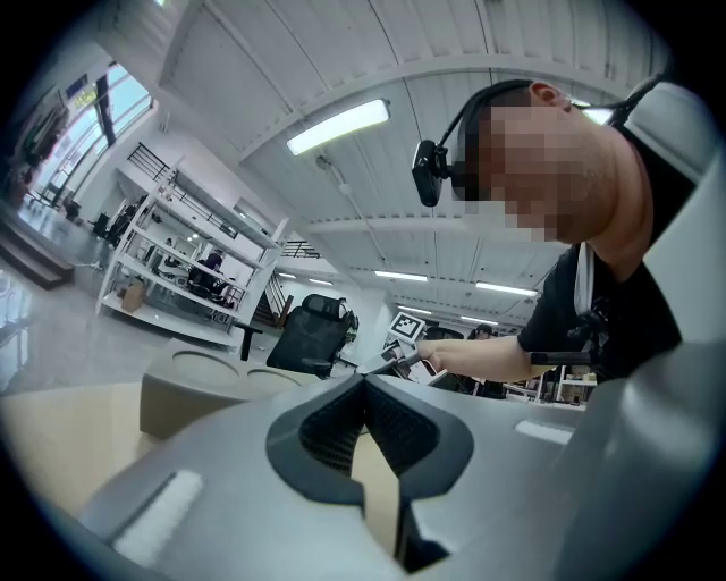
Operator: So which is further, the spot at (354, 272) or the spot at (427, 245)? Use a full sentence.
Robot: Measured from the camera, the farther of the spot at (354, 272) and the spot at (427, 245) is the spot at (354, 272).
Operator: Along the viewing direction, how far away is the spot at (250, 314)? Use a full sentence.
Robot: The camera is separated from the spot at (250, 314) by 2.68 metres.
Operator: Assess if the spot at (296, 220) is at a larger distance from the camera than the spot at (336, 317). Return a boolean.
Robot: true
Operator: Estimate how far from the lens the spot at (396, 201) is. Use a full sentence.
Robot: In this image, the depth of the spot at (396, 201) is roughly 2.39 metres.
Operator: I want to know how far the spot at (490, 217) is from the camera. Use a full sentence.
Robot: Looking through the camera, the spot at (490, 217) is about 1.98 metres away.
